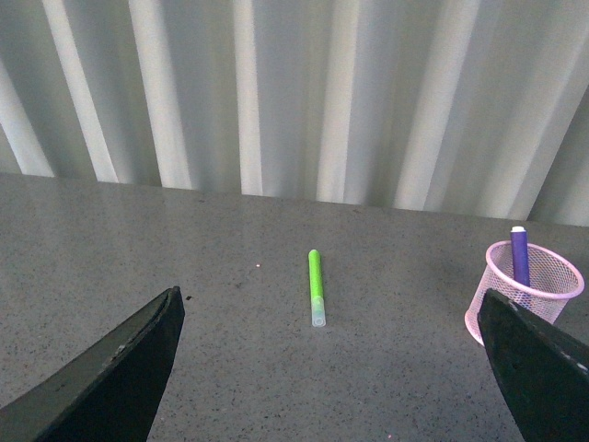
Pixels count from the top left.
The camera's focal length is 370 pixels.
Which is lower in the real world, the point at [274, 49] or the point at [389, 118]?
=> The point at [389, 118]
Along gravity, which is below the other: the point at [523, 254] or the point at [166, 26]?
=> The point at [523, 254]
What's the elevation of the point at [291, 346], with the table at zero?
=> 0 centimetres
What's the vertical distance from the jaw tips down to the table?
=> 25 centimetres
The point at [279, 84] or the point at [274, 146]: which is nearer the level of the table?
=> The point at [274, 146]
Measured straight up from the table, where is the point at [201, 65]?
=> 22 centimetres
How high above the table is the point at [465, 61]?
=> 26 centimetres
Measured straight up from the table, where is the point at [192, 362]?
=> 0 centimetres
